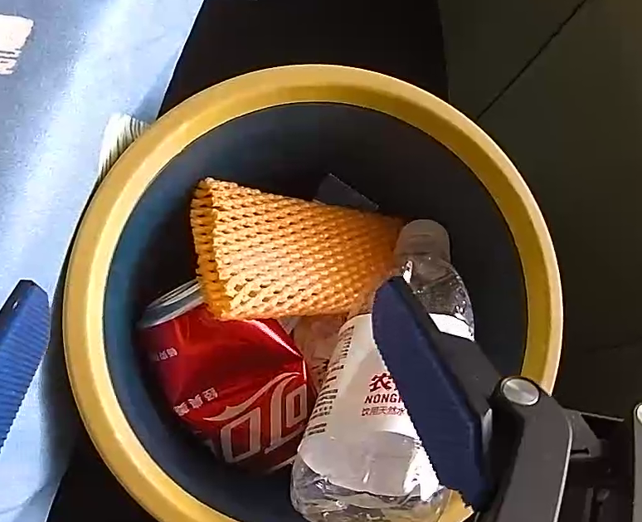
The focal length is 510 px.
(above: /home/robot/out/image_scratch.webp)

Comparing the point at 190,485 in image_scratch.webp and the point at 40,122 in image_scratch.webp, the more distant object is the point at 190,485 in image_scratch.webp.
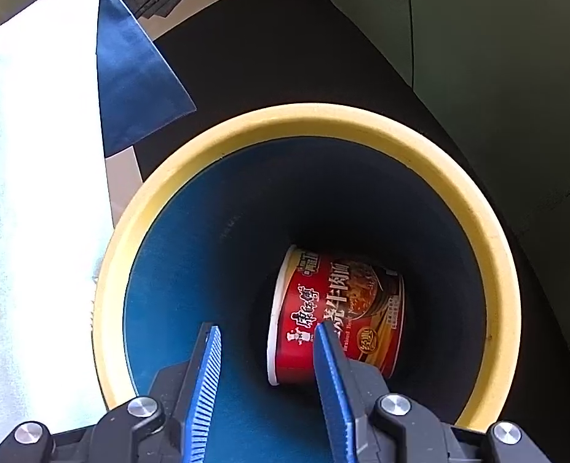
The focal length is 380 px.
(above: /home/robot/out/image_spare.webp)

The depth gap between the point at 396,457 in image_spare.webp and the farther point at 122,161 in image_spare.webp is 98.2 cm.
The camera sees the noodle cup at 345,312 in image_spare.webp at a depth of 27.2 cm.
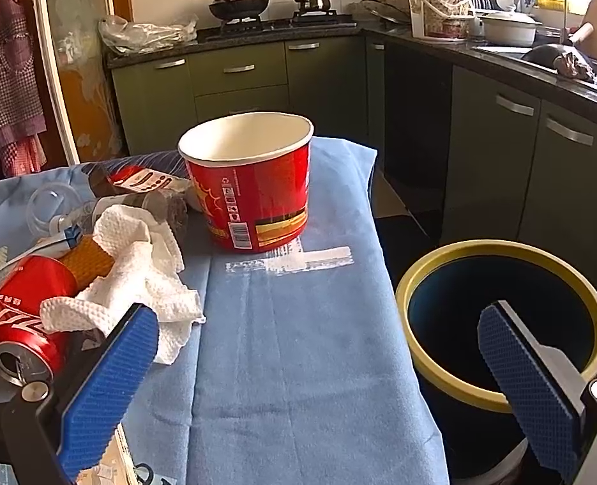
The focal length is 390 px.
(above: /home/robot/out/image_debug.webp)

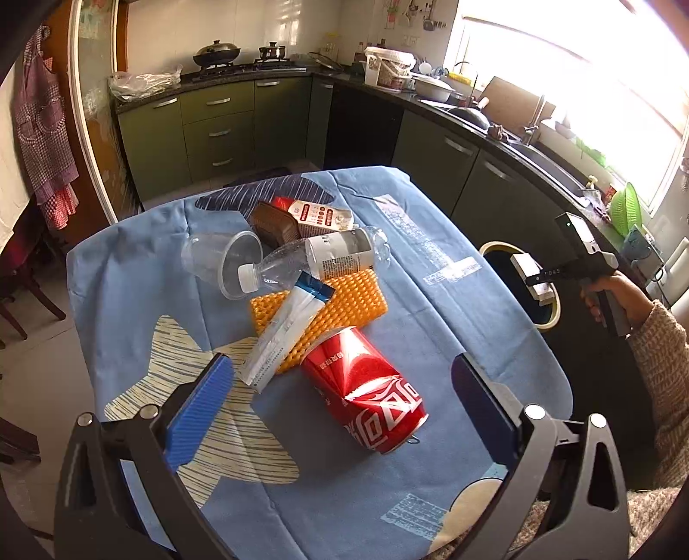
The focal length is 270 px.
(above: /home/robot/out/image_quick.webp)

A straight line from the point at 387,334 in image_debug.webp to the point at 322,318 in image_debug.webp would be 5.4 cm long.
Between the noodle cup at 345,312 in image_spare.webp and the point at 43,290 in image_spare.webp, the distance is 20.4 cm.
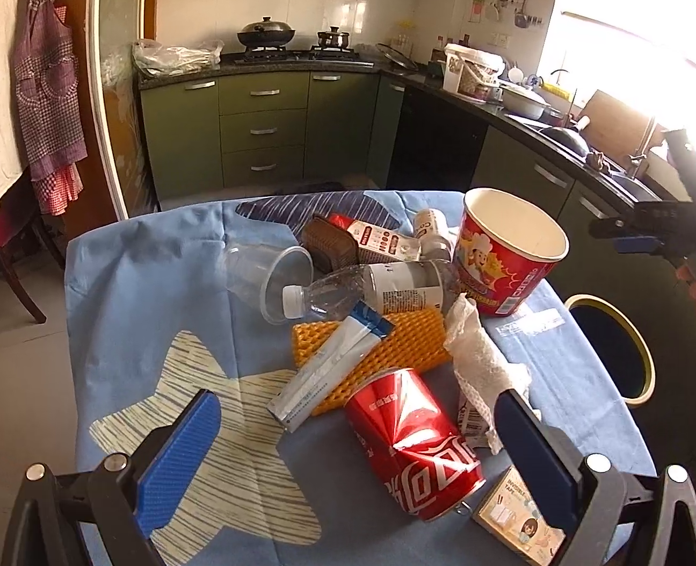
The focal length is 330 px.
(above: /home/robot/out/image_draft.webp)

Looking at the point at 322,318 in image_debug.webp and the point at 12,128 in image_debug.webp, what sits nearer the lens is the point at 322,318 in image_debug.webp.
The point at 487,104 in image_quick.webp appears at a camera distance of 100.0 cm.
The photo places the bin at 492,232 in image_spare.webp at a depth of 15.7 cm.
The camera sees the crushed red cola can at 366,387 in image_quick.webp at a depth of 20.0 cm.
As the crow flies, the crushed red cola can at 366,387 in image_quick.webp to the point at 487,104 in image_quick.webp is 150.4 cm.
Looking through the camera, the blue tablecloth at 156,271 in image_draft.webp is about 36.4 cm away.
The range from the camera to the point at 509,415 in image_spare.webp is 62.0 cm.
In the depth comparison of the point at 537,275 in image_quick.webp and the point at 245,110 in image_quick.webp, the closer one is the point at 537,275 in image_quick.webp.
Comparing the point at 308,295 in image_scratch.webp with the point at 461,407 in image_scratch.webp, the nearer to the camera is the point at 461,407 in image_scratch.webp.
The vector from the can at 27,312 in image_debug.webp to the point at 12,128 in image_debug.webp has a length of 133.2 cm.
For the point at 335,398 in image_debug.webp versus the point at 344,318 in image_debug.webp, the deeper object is the point at 344,318 in image_debug.webp.
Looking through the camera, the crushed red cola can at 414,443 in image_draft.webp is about 19.9 cm away.
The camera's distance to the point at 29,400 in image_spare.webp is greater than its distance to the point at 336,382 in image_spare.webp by 6.0 cm.
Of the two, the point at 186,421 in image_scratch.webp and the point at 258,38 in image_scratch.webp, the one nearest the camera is the point at 186,421 in image_scratch.webp.
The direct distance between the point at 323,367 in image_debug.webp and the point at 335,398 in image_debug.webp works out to 2.8 cm.
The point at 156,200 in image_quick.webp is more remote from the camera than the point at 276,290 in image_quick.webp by 114.9 cm.
